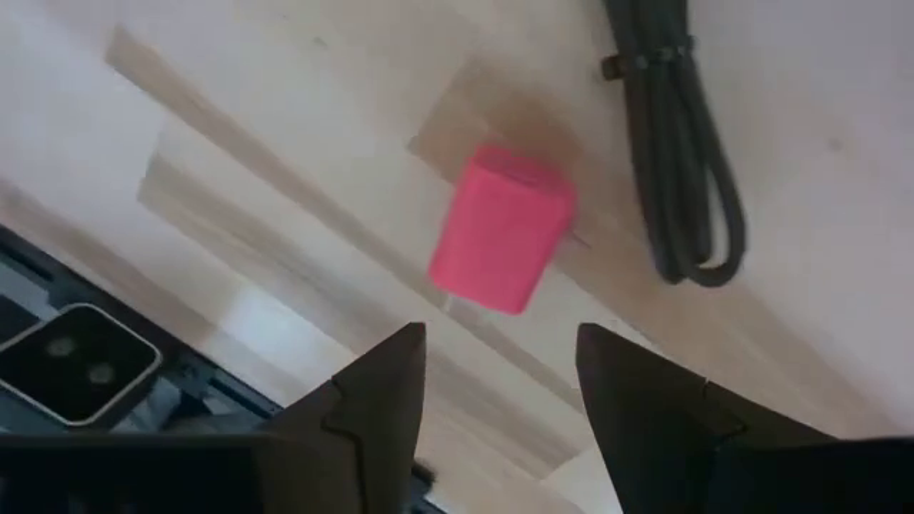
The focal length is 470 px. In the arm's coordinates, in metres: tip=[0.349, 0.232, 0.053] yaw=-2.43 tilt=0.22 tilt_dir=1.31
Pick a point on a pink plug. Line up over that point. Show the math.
Pink plug: pixel (501, 227)
Where the gripper would land: (514, 278)
Offset right in the image ≈ -0.004 m
Offset up in the image ≈ 0.015 m
Image right, in the arm's axes = (cos(yaw), sin(yaw)) = (cos(-2.43), sin(-2.43)) = (-0.757, -0.653)
Image up, in the arm's axes = (-sin(yaw), cos(yaw)) = (0.653, -0.757)
Move = offset right × image right + offset up × image up = -0.004 × (-0.757, -0.653) + 0.015 × (0.653, -0.757) = (0.013, -0.009) m
Target = tip + move = (0.349, 0.232) + (0.013, -0.009) = (0.362, 0.223) m
Distance to move = √(0.013² + (-0.009)²) = 0.016 m
Lined up before the move (within 0.02 m)? 0.016 < 0.02, so yes
